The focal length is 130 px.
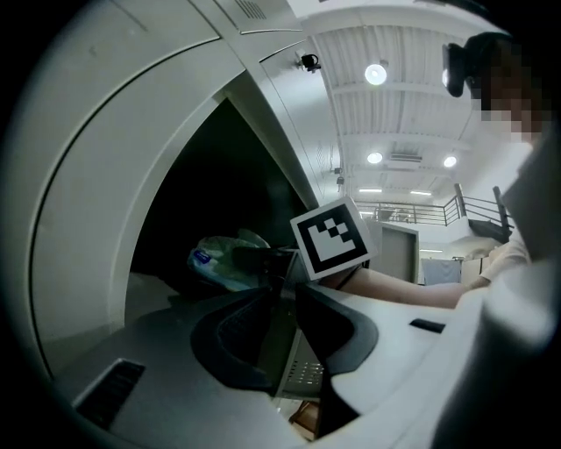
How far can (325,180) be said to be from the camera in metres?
0.308

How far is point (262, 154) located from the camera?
5.57 inches

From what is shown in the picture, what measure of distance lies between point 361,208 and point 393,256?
558.5 centimetres

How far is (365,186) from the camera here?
5.136 m

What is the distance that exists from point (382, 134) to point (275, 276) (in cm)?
532.5

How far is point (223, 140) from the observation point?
0.127 meters

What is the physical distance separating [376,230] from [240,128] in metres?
0.296

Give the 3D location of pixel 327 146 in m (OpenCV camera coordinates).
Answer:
(0.122, -0.211, 0.320)

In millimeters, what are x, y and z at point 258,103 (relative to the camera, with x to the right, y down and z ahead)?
(-20, -101, 87)

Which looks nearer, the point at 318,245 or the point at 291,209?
the point at 318,245

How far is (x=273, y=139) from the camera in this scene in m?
0.123

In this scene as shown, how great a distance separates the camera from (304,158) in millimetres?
171

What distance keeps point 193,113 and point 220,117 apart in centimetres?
6.2

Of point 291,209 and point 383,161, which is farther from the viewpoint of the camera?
point 383,161

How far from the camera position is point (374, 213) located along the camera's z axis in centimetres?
451.6

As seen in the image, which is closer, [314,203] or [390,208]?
[314,203]

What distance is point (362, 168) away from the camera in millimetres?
4580
